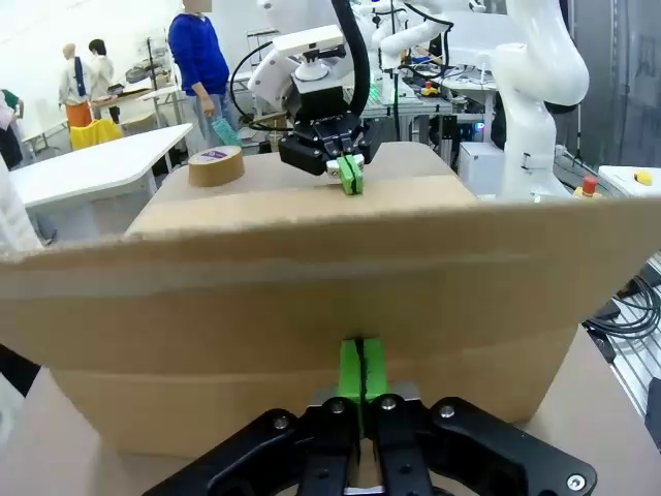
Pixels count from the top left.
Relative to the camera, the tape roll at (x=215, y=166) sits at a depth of 0.693 m.
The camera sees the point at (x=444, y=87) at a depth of 2.050 m.
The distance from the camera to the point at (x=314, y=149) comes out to 0.394 m.
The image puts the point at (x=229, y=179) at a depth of 0.721 m.
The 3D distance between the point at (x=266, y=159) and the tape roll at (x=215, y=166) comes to 0.152 m.
